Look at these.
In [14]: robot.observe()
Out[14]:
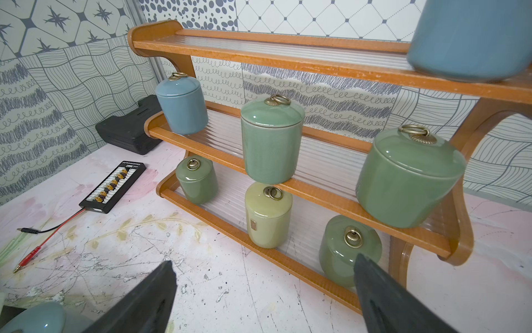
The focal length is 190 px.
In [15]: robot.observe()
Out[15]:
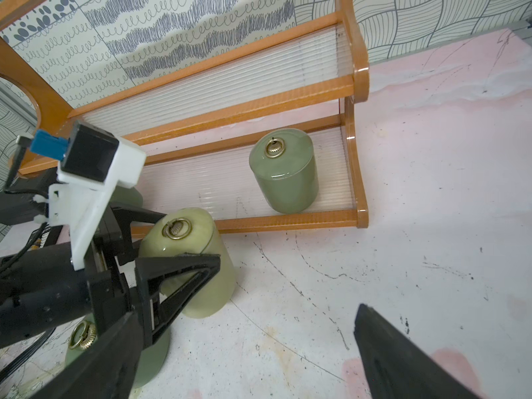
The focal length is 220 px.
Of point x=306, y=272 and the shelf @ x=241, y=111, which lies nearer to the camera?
shelf @ x=241, y=111
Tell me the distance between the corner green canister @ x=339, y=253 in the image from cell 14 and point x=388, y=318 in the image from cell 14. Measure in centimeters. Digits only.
19.5
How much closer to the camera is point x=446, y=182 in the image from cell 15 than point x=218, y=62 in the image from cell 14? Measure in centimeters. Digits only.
30.7
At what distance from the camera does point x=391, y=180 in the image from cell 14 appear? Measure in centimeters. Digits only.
17.8
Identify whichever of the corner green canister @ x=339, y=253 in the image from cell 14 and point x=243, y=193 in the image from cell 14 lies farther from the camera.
point x=243, y=193 in the image from cell 14
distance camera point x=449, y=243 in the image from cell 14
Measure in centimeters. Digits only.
18.9
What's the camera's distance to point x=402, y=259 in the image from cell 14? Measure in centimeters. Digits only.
28.6
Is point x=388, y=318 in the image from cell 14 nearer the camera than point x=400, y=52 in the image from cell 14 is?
yes
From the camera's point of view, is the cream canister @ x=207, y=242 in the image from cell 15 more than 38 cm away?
no
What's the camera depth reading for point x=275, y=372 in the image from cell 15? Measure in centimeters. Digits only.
23.0
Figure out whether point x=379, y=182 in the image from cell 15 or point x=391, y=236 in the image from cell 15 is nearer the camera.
point x=391, y=236 in the image from cell 15
